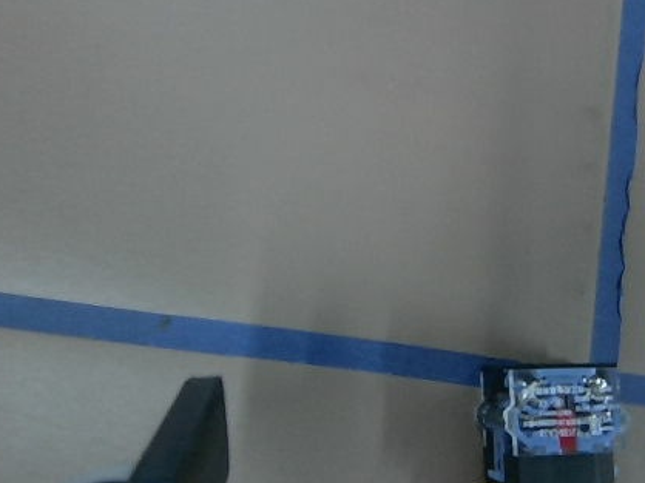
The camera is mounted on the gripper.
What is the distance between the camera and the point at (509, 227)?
0.238 m from the camera.
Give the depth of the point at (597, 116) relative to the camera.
Around 0.245 m.
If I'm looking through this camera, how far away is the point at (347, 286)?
Somewhere near 0.231 m.
